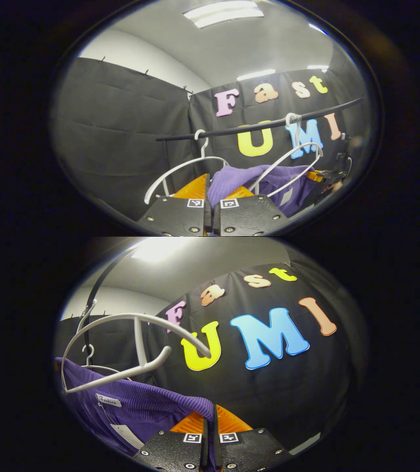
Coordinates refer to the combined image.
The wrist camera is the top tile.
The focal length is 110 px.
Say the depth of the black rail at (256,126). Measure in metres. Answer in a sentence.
The estimated depth of the black rail at (256,126) from the camera is 0.24 m.
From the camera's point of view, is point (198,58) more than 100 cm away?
yes
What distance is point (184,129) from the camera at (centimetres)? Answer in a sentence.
The range from the camera to point (184,129) is 114 cm.
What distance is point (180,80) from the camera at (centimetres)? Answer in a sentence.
The depth of point (180,80) is 191 cm.
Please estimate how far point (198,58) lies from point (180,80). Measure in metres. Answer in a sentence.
The estimated distance from point (180,80) to point (198,58) is 0.85 m.
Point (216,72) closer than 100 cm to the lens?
no
